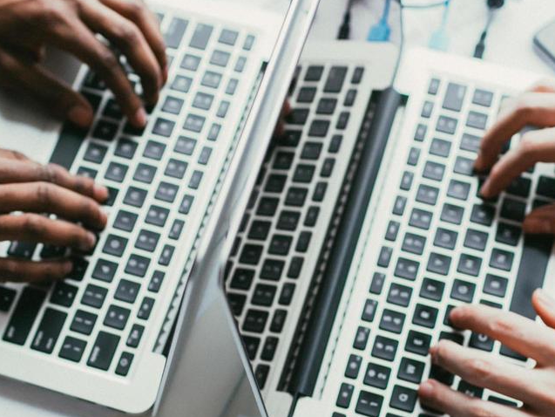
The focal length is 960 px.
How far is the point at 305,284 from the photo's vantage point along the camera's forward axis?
0.85 meters

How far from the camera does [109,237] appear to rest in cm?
92

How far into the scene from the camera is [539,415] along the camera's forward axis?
32.6 inches

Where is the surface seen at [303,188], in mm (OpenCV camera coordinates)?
(23, -17, 852)

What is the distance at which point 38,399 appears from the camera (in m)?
0.86

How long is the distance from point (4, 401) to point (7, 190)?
195 millimetres

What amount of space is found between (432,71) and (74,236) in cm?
41

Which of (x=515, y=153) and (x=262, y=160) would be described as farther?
(x=515, y=153)

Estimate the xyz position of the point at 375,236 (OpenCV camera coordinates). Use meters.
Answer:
(0.09, 0.03, 0.93)

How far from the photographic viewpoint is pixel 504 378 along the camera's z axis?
0.83m

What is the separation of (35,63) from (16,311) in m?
0.27

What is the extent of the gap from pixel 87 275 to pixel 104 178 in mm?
112

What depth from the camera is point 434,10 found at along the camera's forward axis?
109 centimetres

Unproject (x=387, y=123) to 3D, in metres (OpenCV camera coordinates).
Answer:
(0.11, -0.09, 0.98)

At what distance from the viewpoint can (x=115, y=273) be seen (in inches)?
35.2

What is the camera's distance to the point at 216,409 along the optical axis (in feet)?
2.86

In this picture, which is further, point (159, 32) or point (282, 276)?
point (159, 32)

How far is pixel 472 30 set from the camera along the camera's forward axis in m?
1.07

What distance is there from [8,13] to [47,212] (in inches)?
9.3

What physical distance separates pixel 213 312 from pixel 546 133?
14.1 inches
